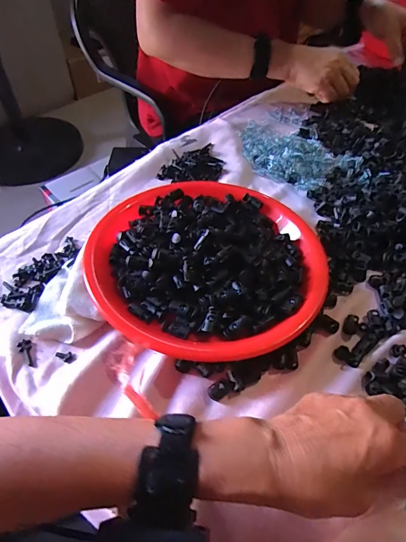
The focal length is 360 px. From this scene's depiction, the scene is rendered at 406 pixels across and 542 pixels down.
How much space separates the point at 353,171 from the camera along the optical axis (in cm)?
53.2

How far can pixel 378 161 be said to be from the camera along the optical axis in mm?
534

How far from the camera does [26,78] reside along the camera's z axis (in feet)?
3.982

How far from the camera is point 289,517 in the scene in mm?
283

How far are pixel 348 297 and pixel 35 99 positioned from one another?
132.5cm

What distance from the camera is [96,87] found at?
158.4cm

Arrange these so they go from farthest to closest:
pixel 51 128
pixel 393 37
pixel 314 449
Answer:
pixel 51 128 → pixel 393 37 → pixel 314 449

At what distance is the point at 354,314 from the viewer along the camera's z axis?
1.275 feet

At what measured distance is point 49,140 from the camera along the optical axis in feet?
4.417

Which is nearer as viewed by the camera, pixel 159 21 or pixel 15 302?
pixel 15 302

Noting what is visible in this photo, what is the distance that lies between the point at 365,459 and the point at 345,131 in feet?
1.646

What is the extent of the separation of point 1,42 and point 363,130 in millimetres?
1070

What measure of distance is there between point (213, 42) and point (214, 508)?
1.997ft

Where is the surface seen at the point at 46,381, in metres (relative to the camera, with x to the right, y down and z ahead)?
(-0.147, 0.104, 0.341)

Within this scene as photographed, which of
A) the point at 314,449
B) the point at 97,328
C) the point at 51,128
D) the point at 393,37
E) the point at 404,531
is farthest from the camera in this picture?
the point at 51,128

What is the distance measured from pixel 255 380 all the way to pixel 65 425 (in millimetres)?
174

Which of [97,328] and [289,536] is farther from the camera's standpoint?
[97,328]

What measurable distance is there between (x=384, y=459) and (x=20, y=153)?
1.428 meters

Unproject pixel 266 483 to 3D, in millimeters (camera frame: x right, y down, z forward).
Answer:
(39, 129, 221)

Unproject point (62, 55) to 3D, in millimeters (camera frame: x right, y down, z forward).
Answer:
(-529, -810, 1373)

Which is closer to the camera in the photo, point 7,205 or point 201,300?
point 201,300

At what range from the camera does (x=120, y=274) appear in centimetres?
38.1

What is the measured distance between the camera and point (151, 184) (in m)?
0.520
